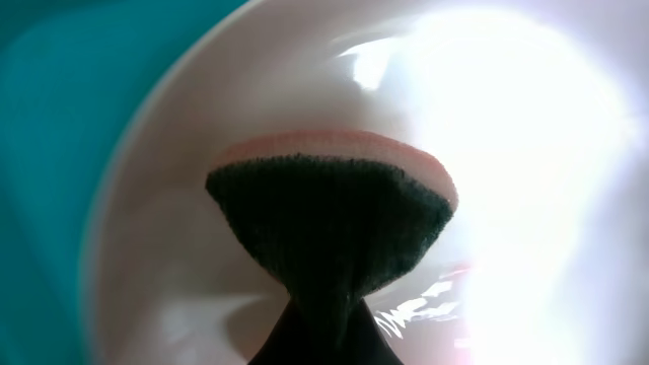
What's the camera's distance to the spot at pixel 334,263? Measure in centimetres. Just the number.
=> 6.9
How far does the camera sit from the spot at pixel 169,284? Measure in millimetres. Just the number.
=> 104
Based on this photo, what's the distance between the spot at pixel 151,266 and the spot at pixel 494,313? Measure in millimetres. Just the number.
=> 113
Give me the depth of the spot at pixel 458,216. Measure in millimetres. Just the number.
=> 102
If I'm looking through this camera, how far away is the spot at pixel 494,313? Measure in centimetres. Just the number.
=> 11.0
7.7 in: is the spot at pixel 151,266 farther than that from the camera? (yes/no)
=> no
